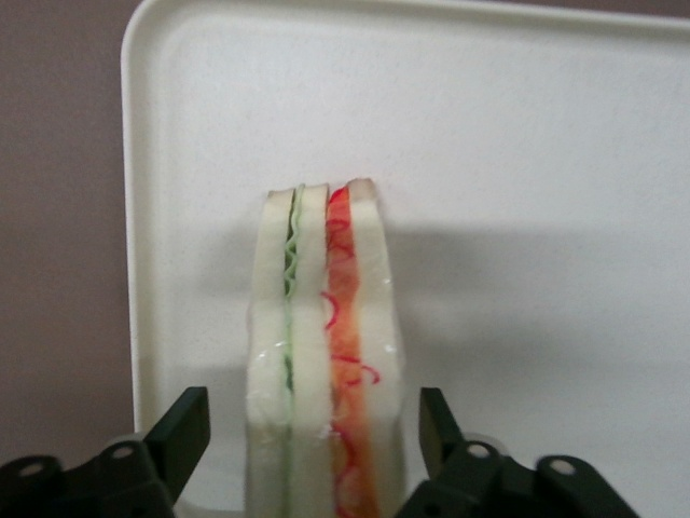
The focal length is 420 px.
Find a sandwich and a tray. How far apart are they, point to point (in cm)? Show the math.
Sandwich: at (323, 345), depth ≈ 13.4 cm
Tray: at (518, 162), depth ≈ 18.7 cm
Gap in the image plane ≈ 11.1 cm
Depth gap = 18.7 - 13.4 = 5.3 cm
Straight-line distance = √(gap in the image plane² + depth gap²) = √(11.1² + 5.3²) = 12.3 cm
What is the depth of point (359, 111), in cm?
18.1
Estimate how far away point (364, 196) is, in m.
0.176
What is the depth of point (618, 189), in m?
0.190
